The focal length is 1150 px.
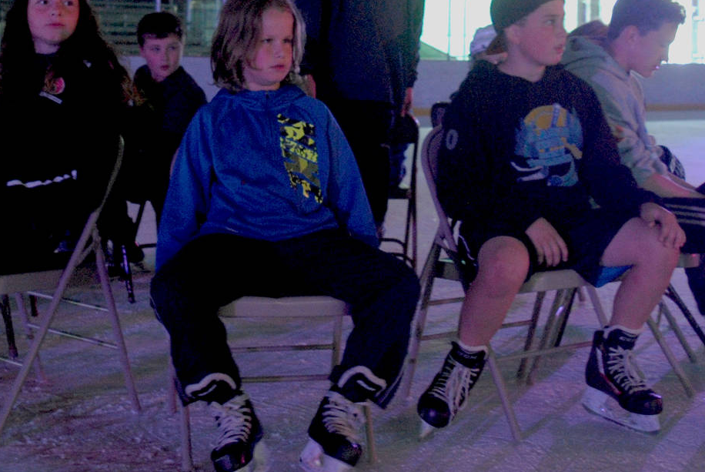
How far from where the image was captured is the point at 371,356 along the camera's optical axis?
2.48 meters

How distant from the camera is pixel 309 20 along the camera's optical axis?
3.52 meters

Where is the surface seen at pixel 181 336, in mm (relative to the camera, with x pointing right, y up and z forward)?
(-363, -211, 2440)

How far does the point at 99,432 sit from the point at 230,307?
52 centimetres

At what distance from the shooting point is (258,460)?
245 cm

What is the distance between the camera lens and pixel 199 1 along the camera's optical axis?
16584mm

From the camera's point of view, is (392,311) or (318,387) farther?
(318,387)

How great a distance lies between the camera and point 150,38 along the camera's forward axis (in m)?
4.41

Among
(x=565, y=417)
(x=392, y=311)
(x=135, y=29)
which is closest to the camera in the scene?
(x=392, y=311)

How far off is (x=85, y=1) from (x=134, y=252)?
105cm

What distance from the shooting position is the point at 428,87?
16457 mm

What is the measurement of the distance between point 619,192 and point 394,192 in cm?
123

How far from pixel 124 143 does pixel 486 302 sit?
3.18 ft

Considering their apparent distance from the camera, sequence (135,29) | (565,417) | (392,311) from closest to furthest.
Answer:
(392,311), (565,417), (135,29)

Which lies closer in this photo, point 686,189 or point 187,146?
point 187,146

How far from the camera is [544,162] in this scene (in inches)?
116

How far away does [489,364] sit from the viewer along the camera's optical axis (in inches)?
111

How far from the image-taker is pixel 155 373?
3.27 meters

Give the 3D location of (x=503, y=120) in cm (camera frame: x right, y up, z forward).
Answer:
(38, 29, 290)

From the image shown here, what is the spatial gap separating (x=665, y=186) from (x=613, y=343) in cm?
51

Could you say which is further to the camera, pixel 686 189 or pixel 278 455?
pixel 686 189

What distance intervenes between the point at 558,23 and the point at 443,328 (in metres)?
1.35

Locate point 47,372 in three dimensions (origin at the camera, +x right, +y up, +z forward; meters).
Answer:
(-0.85, -0.38, 3.21)
